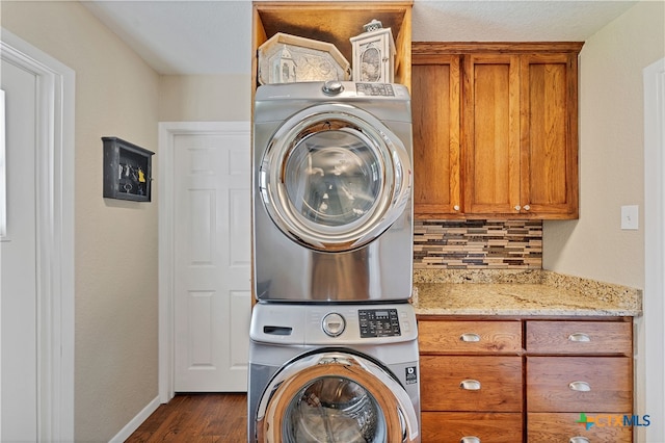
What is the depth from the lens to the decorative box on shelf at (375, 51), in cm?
178.8
